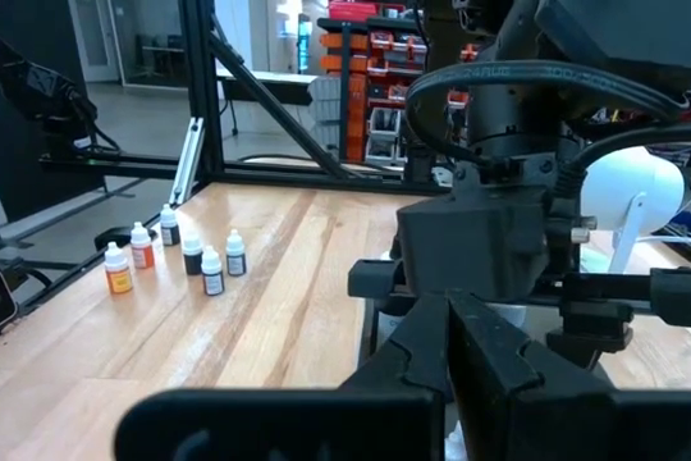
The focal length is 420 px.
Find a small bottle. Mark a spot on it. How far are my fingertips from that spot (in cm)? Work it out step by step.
Where the fingertips would meet: pixel (445, 303), depth ≈ 10.9 cm
Small bottle: pixel (237, 258), depth ≈ 43.0 cm
Forward = object depth - fingertip depth = 43.0 - 10.9 = 32.1 cm
Right of the fingertips ≈ -18.6 cm
Down from the fingertips ≈ 0.8 cm
Distance = sqrt(forward^2 + right^2 + down^2) = sqrt(32.1^2 + (-18.6)^2 + 0.8^2) = 37.1 cm
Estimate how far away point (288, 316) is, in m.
0.38
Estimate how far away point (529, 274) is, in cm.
14.9
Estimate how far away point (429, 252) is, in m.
0.15
